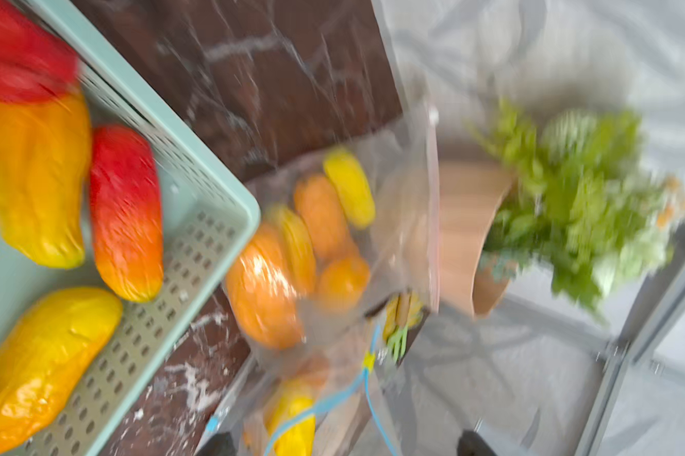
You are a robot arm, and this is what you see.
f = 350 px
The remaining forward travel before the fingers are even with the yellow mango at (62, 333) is 0.122 meters.
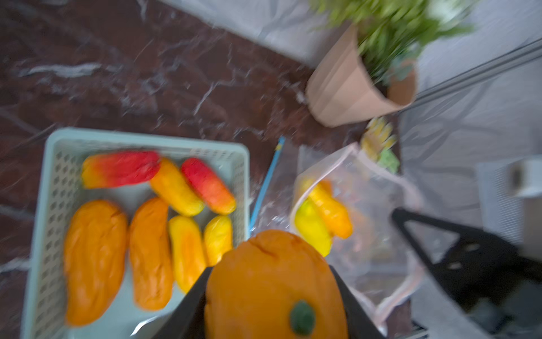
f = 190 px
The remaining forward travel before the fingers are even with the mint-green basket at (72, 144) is 0.173 meters.
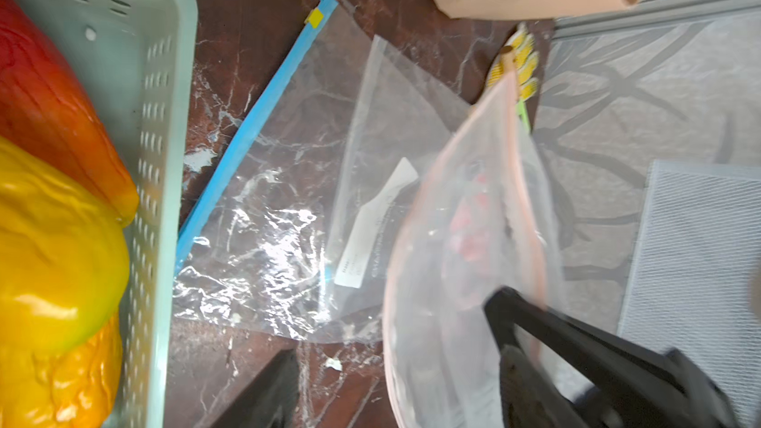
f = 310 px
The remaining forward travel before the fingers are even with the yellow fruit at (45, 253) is 0.026 meters.
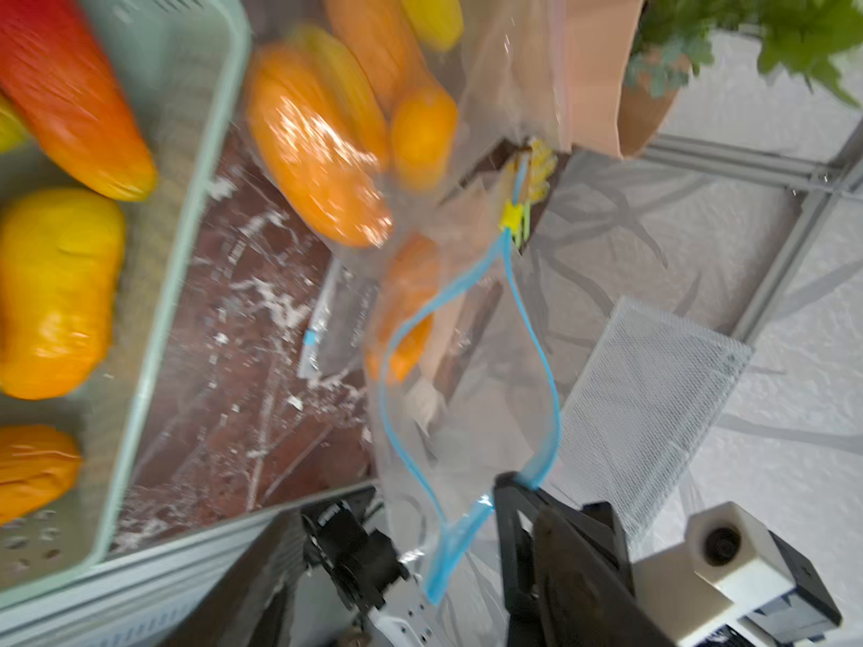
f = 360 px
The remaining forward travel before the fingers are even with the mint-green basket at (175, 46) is 0.202 meters.
